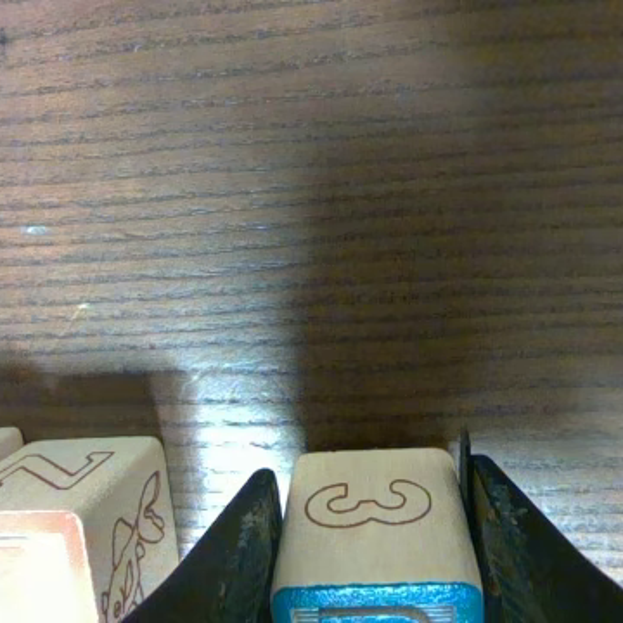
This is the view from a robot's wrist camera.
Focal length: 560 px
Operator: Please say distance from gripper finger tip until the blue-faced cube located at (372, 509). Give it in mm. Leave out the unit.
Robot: 10
